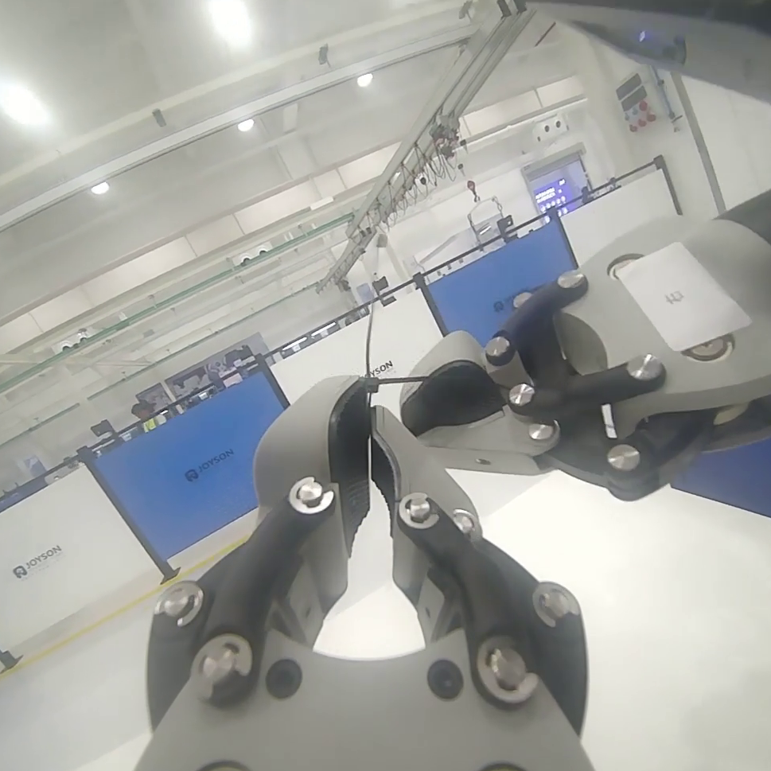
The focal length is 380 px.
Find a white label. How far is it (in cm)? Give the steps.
Location: (677, 293)
Endpoints: (651, 322), (712, 276)
Size in the image = sqrt((712 - 651)^2 + (322 - 276)^2) = 76 px
Real size ≈ 2.1 cm
Depth = focal length * real size / size in the image = 380 * 2.1 / 76 = 10.5 cm
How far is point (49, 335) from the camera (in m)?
5.267
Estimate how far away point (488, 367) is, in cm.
13.9
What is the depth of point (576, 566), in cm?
45.0
